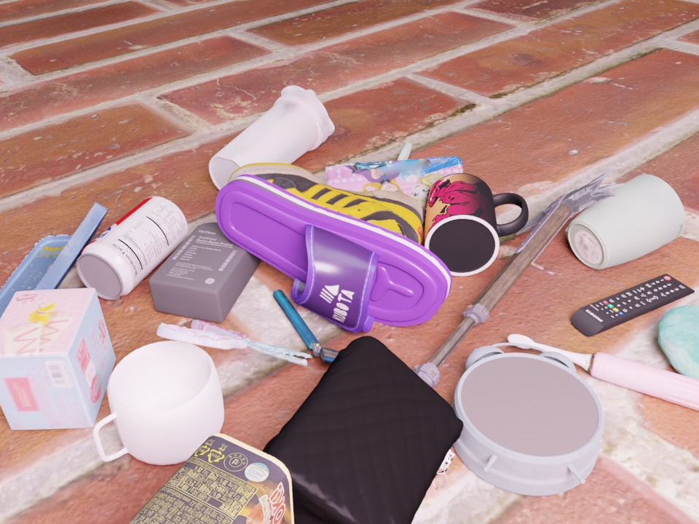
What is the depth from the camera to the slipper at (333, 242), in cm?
68.1
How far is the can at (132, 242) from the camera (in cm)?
78.5
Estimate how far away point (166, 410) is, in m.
0.540
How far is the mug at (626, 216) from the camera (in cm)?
77.5
